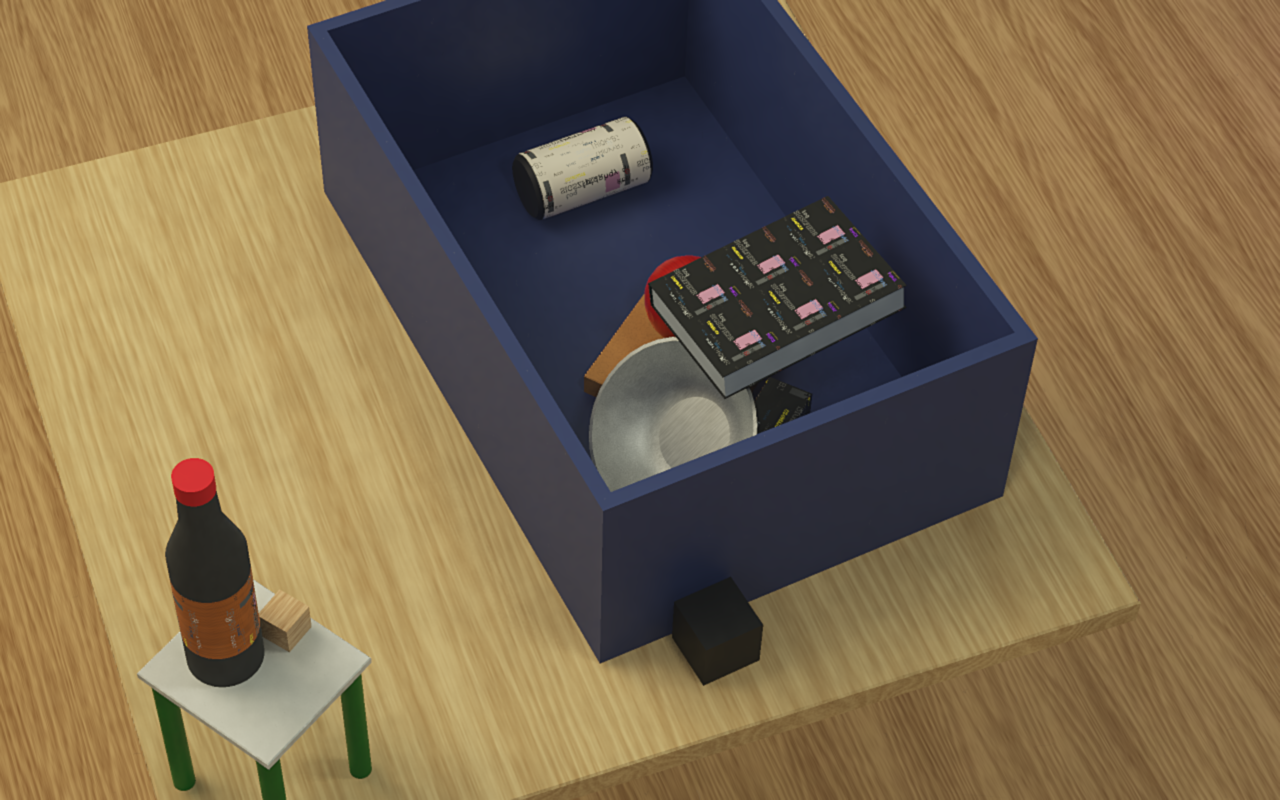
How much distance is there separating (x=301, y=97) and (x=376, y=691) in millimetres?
1460

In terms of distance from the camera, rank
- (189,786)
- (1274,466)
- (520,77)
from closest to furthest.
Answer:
(189,786)
(520,77)
(1274,466)

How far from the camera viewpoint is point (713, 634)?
2194 mm

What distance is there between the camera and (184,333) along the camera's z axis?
8.041 ft

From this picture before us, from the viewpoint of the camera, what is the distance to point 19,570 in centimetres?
303.0

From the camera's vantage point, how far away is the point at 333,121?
7.964ft

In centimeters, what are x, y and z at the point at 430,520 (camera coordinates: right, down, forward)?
(-18.4, 10.6, 232.6)

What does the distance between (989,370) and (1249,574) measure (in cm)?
100.0

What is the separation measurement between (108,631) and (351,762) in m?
0.258

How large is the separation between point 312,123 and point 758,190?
44.7cm

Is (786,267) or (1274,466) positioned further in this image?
(1274,466)

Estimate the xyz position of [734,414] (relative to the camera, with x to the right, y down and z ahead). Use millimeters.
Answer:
(82, 13, 2295)

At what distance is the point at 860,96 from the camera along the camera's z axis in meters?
3.532

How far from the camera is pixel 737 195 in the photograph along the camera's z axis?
101.18 inches

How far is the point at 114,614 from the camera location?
2.258 meters

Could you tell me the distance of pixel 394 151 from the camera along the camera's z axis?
7.539 feet

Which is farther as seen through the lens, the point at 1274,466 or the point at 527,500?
the point at 1274,466
